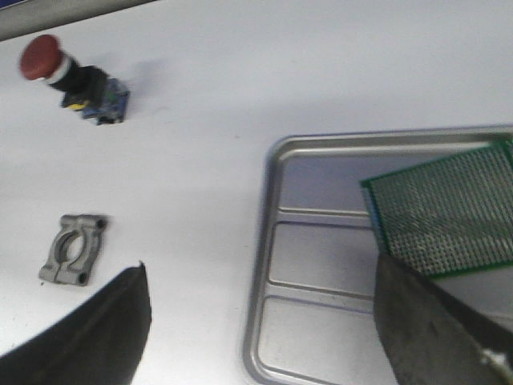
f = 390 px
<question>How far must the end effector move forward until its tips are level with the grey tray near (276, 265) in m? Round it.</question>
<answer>0.10m</answer>
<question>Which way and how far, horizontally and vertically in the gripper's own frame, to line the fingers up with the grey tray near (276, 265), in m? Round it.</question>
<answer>right by 0.01m and down by 0.06m</answer>
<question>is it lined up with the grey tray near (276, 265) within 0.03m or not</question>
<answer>no</answer>
